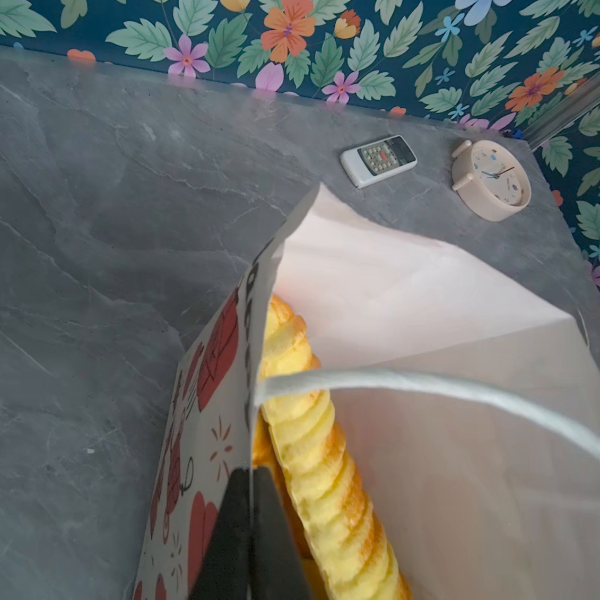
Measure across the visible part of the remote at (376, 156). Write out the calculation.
Physical size: about 5.7 cm
Opposite edges: (371, 142), (385, 179)
Size in the image = sqrt((385 - 371)^2 + (179 - 142)^2) = 40 px
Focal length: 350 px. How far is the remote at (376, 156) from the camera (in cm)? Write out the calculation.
Distance = focal length * physical size / size in the image = 350 * 5.7 / 40 = 49.9 cm
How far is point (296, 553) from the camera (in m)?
0.066
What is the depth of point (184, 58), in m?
0.475
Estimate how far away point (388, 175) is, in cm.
51.7
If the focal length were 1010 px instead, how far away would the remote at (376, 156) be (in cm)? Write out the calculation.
Distance = focal length * physical size / size in the image = 1010 * 5.7 / 40 = 143.9 cm
